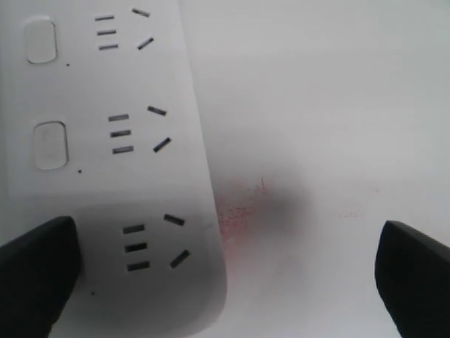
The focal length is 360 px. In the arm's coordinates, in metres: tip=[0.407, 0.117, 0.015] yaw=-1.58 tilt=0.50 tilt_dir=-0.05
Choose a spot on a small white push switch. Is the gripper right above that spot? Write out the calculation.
Small white push switch: pixel (41, 37)
Going straight down, the gripper lands at: (226, 263)
Gap right in the picture ≈ -0.071 m
Gap up in the picture ≈ 0.080 m
Picture right, in the arm's axes = (cos(yaw), sin(yaw)) = (cos(-1.58), sin(-1.58)) = (-0.009, -1.000)
Picture up, in the arm's axes = (-sin(yaw), cos(yaw)) = (1.000, -0.009)
Move = gap right · picture right + gap up · picture up = -0.071 · (-0.009, -1.000) + 0.080 · (1.000, -0.009) = (0.081, 0.070) m
Target = tip + move = (0.407, 0.117) + (0.081, 0.070) = (0.488, 0.187) m
Distance to move = √(0.081² + 0.070²) = 0.107 m
Lined up (within 0.02 m)? 0.107 ≥ 0.02, so no
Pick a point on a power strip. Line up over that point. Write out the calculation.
Power strip: pixel (104, 140)
Going straight down, the gripper lands at: (226, 263)
Gap right in the picture ≈ -0.044 m
Gap up in the picture ≈ 0.042 m
Picture right, in the arm's axes = (cos(yaw), sin(yaw)) = (cos(-1.58), sin(-1.58)) = (-0.009, -1.000)
Picture up, in the arm's axes = (-sin(yaw), cos(yaw)) = (1.000, -0.009)
Move = gap right · picture right + gap up · picture up = -0.044 · (-0.009, -1.000) + 0.042 · (1.000, -0.009) = (0.042, 0.044) m
Target = tip + move = (0.407, 0.117) + (0.042, 0.044) = (0.449, 0.161) m
Distance to move = √(0.042² + 0.044²) = 0.061 m
Already lined up (within 0.02 m)? 0.061 ≥ 0.02, so no
